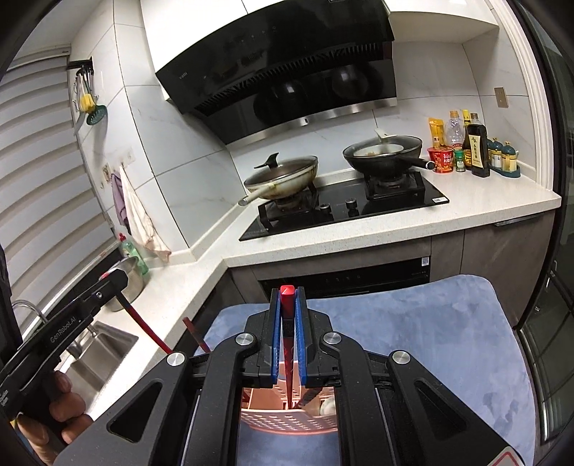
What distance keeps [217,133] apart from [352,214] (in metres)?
0.779

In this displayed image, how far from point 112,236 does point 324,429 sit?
1.168m

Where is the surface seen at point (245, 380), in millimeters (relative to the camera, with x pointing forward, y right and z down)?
(63, -14, 47)

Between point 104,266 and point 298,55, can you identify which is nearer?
point 298,55

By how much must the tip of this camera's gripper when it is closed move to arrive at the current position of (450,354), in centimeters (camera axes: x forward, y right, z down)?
(13.7, 27.3, 15.6)

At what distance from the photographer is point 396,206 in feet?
2.154

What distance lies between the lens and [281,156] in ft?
3.642

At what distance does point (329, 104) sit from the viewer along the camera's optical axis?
2.767ft

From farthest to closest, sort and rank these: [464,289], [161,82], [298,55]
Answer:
1. [161,82]
2. [298,55]
3. [464,289]

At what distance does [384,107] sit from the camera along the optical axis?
81.6 cm

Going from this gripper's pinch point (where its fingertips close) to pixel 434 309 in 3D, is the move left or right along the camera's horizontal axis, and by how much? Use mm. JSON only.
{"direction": "right", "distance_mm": 289}

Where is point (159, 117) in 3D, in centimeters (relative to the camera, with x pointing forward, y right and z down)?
(67.2, -51.4, -49.0)

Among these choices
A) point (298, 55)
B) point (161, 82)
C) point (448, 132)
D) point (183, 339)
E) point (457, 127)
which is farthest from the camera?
point (448, 132)

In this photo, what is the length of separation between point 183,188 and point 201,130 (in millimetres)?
350

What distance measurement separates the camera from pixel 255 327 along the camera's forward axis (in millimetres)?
89

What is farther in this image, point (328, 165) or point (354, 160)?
point (328, 165)

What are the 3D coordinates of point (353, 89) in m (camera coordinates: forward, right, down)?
(0.759, 0.278, -0.650)

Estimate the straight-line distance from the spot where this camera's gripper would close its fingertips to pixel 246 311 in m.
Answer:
0.466

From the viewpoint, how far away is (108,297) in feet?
0.443

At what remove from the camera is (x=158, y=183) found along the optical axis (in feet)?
2.216

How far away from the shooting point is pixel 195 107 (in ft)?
2.479

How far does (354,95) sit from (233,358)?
1033 mm

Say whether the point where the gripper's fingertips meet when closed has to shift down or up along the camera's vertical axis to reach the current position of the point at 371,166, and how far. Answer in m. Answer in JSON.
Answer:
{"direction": "up", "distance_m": 0.299}

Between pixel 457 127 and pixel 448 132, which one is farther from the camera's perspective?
pixel 448 132

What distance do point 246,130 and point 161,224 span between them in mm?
600

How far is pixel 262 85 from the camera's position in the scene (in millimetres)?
763
